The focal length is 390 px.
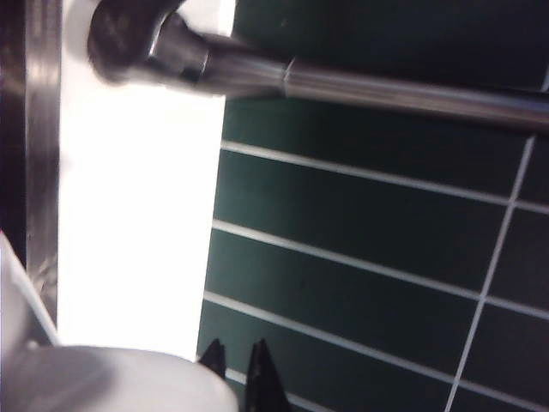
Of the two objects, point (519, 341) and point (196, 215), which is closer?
point (519, 341)

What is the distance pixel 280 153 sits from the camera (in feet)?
1.09

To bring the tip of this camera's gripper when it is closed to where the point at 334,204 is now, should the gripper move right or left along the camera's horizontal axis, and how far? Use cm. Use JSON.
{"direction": "right", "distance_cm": 5.5}

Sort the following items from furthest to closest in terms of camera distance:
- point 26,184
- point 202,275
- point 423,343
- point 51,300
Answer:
point 202,275 → point 423,343 → point 51,300 → point 26,184

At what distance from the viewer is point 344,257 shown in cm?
33.1

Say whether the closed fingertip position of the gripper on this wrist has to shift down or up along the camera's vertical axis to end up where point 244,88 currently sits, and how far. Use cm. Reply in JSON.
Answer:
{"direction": "up", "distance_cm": 11.0}

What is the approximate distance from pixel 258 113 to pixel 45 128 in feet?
0.52

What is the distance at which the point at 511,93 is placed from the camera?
0.20m

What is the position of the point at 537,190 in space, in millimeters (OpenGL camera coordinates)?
(180, 10, -273)

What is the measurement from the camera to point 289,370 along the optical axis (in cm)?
37.1

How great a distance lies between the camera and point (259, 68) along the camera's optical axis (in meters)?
0.23

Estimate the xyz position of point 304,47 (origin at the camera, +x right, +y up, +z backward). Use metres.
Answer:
(0.019, 0.124, -0.309)

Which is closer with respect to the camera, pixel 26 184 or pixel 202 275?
pixel 26 184

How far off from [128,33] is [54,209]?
140mm

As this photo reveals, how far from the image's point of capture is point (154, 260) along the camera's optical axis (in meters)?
0.39

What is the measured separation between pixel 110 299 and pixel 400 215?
0.26 metres

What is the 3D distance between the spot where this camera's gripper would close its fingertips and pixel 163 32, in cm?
16.4

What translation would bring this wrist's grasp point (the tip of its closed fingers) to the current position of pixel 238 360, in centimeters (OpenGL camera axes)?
(-3.1, -11.7, -29.3)

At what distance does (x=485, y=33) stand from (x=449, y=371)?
0.843 feet

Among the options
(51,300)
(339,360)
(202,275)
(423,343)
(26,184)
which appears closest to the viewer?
(26,184)

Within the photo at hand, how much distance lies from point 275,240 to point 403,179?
0.400 feet

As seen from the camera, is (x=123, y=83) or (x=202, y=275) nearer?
(x=123, y=83)

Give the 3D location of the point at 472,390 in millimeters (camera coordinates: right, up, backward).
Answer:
(155, -150, -315)

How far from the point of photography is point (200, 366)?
3.34 inches

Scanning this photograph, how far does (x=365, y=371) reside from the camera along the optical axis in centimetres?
34.4

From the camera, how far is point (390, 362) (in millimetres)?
334

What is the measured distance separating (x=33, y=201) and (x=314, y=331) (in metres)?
0.24
